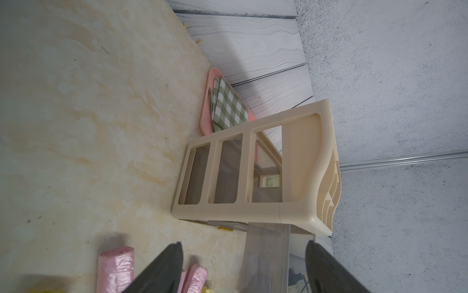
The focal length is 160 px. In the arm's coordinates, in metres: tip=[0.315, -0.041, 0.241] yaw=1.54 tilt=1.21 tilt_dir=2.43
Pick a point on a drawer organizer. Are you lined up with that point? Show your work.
Drawer organizer: pixel (299, 156)
Going straight down, the gripper lands at: (83, 232)
Offset right in the picture ≈ 0.128 m
Offset up in the picture ≈ 0.087 m
Picture right, in the arm's axes = (cos(yaw), sin(yaw)) = (cos(1.54), sin(1.54)) = (0.031, 1.000)
Picture up, in the arm's axes = (-sin(yaw), cos(yaw)) = (-1.000, 0.031)
Move = offset right · picture right + offset up · picture up = 0.128 · (0.031, 1.000) + 0.087 · (-1.000, 0.031) = (-0.083, 0.131) m
Target = tip + move = (0.315, -0.041) + (-0.083, 0.131) = (0.232, 0.090) m
Distance to move = √((-0.083)² + 0.131²) = 0.155 m
Lined up (within 0.02 m)? 0.155 ≥ 0.02, so no
